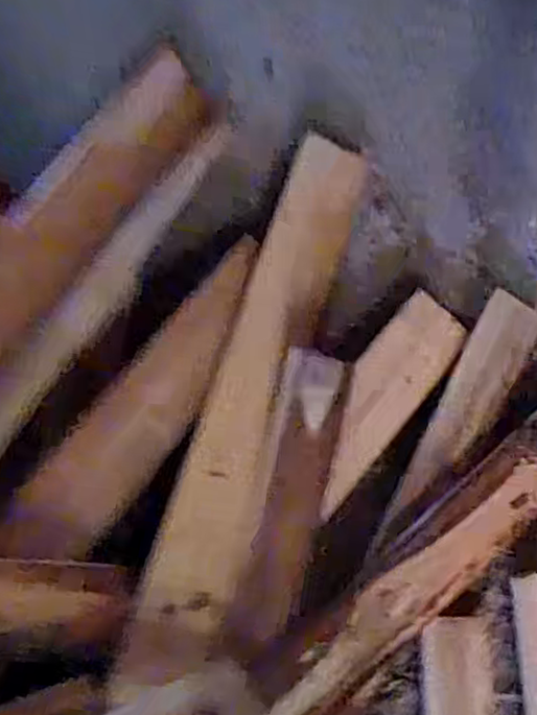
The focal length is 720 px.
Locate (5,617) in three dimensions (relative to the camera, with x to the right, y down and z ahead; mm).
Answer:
(-160, 159, 434)

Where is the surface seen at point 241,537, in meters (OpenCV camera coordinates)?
(-0.020, 0.133, 0.526)

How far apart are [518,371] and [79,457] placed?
370 millimetres

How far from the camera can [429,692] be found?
0.524m

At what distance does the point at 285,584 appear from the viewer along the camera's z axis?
522 millimetres

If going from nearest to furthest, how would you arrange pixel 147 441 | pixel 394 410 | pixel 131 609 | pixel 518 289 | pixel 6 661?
pixel 6 661, pixel 131 609, pixel 147 441, pixel 394 410, pixel 518 289

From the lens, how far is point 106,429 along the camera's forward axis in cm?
52.3

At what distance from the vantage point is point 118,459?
1.702 ft

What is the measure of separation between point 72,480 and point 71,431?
0.117ft

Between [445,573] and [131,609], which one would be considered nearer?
[131,609]

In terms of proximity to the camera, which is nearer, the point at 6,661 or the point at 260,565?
the point at 6,661

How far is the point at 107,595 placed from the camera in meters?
0.473

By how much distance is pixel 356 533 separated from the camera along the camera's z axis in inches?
21.55

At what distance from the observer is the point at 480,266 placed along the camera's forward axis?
25.98 inches

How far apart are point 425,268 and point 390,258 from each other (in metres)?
0.034

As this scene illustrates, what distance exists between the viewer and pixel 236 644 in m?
0.495

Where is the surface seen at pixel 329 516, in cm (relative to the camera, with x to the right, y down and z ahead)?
(4.7, 12.3, 54.8)

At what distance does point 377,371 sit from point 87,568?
0.276m

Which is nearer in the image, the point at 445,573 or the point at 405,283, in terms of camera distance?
the point at 445,573

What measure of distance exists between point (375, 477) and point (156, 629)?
0.669ft

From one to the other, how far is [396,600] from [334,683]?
76 millimetres

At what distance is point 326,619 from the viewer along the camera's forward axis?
0.518 metres

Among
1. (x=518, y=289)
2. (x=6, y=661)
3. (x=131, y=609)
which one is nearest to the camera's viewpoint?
(x=6, y=661)
